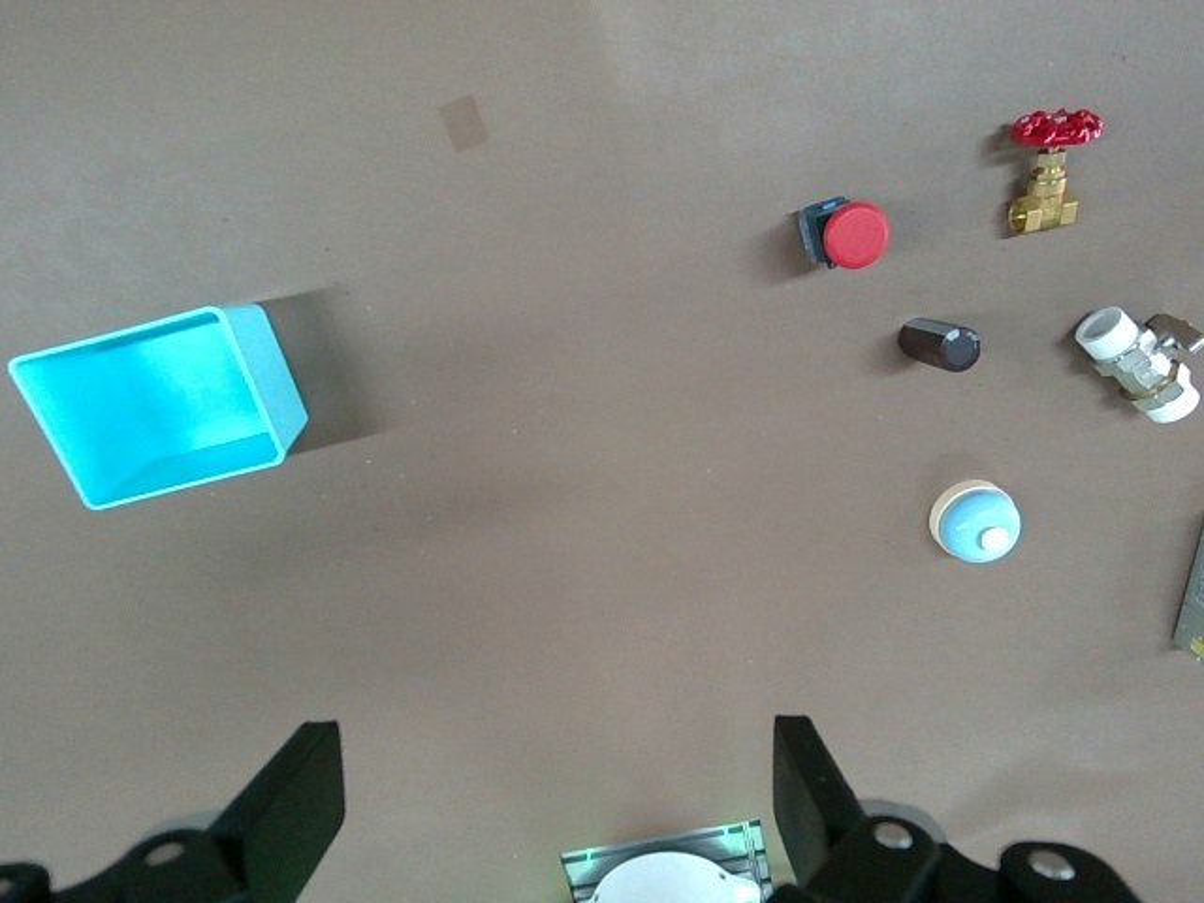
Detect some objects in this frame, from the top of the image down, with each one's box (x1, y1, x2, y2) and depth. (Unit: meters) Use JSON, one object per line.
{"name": "brass valve with red handle", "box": [1008, 109, 1104, 235], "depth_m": 0.481}
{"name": "red push button switch", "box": [822, 201, 890, 269], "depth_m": 0.434}
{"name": "blue plastic bin", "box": [9, 305, 309, 510], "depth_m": 0.535}
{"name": "metal valve with white caps", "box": [1074, 307, 1204, 423], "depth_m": 0.506}
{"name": "black cylinder", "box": [897, 318, 980, 372], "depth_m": 0.473}
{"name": "blue and white round object", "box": [929, 480, 1022, 562], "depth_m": 0.550}

